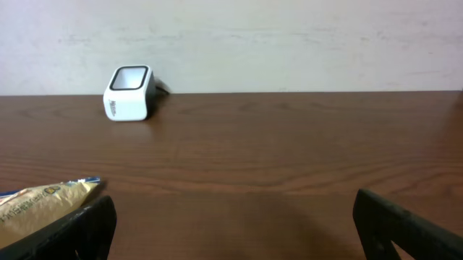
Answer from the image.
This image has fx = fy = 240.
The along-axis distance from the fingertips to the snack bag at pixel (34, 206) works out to 4.8 inches.
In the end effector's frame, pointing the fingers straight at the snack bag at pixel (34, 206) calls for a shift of 8.4 inches left and 4.4 inches down.
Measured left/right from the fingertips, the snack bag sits 8.4 inches left.
